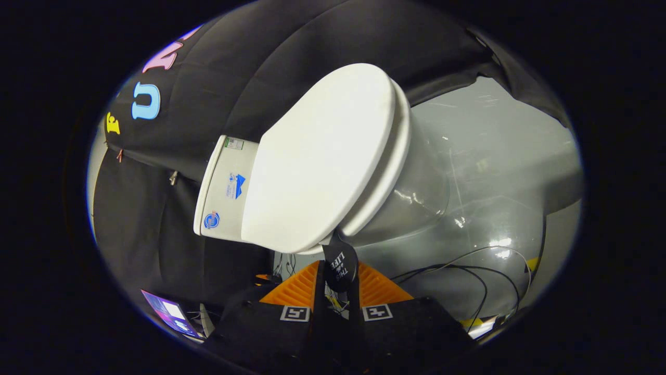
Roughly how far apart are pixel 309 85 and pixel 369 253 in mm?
725

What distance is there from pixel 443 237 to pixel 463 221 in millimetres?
76

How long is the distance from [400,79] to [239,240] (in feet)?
2.61

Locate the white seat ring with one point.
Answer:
(388,172)

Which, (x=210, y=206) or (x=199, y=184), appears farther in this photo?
(x=199, y=184)

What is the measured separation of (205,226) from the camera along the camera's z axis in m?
0.35

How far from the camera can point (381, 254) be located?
53.3 cm

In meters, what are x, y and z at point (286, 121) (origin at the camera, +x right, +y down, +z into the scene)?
(-0.105, -0.175, 0.315)

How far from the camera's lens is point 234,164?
44.8 cm

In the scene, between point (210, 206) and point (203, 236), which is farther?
point (203, 236)

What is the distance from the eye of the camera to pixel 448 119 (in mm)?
408

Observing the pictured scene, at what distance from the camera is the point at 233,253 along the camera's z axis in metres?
1.01

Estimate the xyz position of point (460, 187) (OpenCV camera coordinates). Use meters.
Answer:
(0.329, -0.022, 0.372)

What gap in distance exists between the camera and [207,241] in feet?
2.92

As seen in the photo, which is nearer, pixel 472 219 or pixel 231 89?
pixel 472 219

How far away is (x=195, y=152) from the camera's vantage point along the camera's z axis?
77.0 centimetres

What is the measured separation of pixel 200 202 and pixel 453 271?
0.71 meters

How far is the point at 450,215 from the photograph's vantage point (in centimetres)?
38.1
